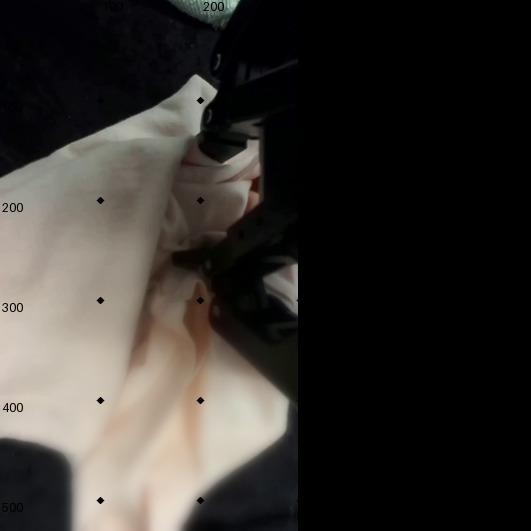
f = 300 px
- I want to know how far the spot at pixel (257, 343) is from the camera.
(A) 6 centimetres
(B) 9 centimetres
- (B) 9 centimetres
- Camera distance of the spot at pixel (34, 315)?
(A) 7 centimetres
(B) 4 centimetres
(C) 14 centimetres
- (C) 14 centimetres
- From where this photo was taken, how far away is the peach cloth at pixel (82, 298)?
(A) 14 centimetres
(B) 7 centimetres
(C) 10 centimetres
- (A) 14 centimetres
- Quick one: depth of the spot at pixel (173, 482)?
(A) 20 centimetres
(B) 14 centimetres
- (B) 14 centimetres
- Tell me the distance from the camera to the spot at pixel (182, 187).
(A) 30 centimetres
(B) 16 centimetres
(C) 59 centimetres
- (B) 16 centimetres
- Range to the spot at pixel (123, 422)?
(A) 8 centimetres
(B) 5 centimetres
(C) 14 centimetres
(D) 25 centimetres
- (C) 14 centimetres
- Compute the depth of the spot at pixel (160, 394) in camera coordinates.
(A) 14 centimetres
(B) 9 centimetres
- (A) 14 centimetres
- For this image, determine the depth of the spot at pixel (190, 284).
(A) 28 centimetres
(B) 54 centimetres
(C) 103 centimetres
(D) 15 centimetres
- (D) 15 centimetres
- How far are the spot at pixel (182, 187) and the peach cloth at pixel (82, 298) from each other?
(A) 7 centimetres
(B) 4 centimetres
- (A) 7 centimetres
